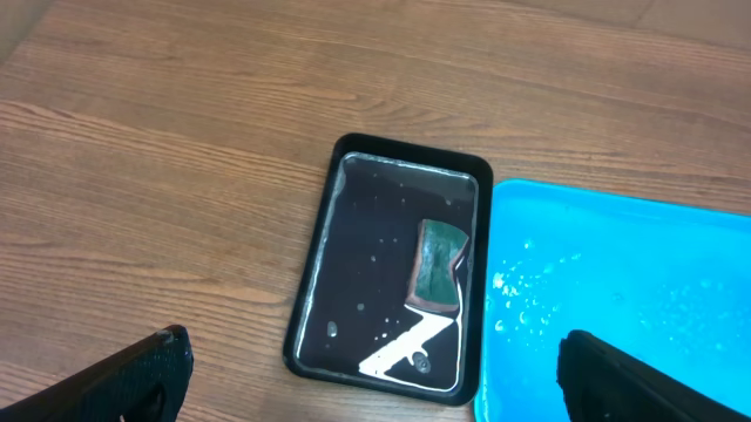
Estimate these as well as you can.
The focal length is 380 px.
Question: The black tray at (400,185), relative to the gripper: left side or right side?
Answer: Right.

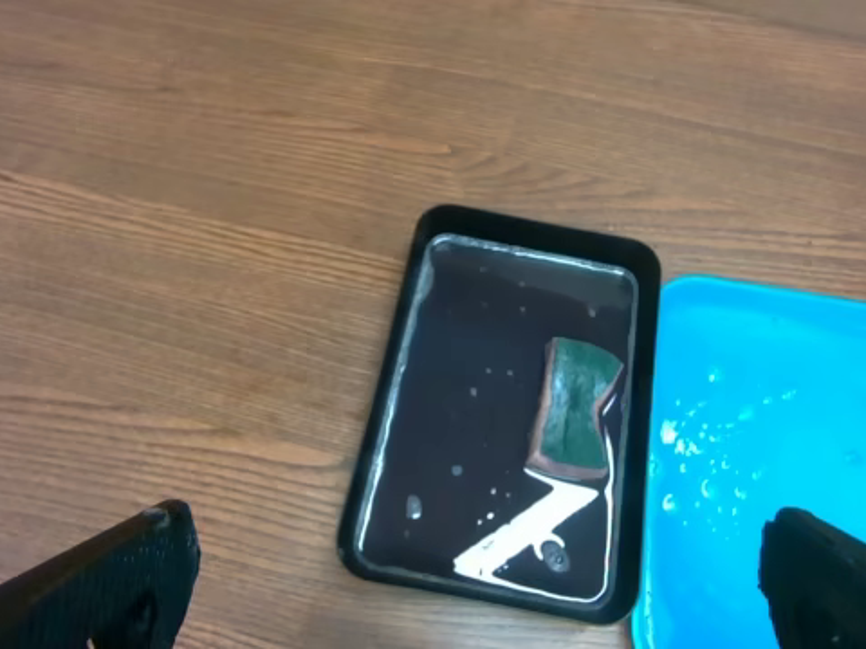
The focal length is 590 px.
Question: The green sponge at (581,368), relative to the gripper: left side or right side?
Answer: Right.

